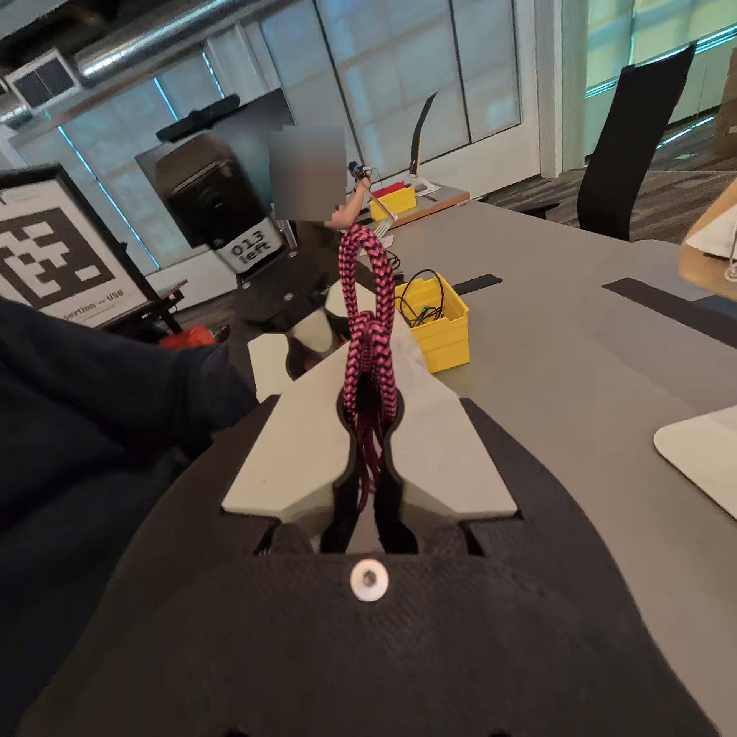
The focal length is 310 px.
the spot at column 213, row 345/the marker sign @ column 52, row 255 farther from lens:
The marker sign @ column 52, row 255
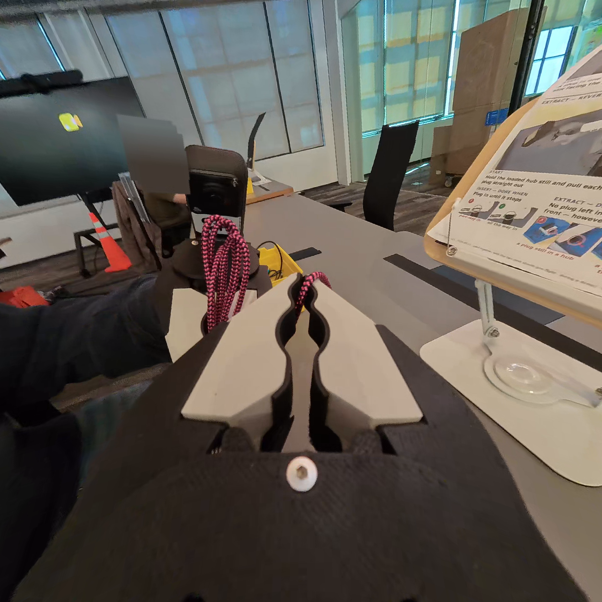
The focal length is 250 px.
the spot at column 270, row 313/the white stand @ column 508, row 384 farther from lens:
The white stand @ column 508, row 384
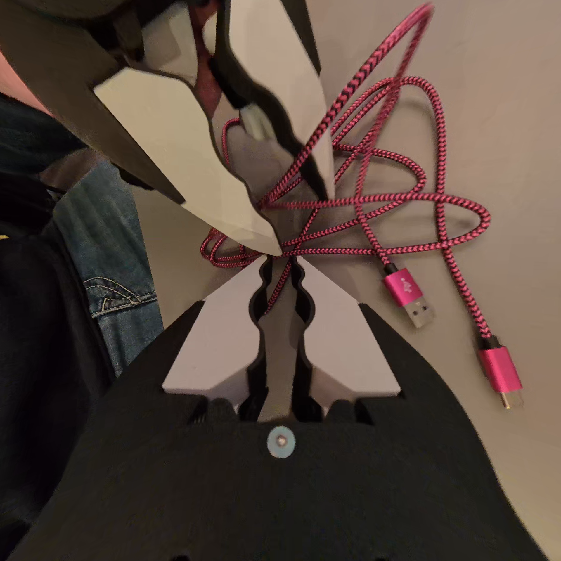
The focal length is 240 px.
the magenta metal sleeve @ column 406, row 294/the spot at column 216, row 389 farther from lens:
The magenta metal sleeve @ column 406, row 294
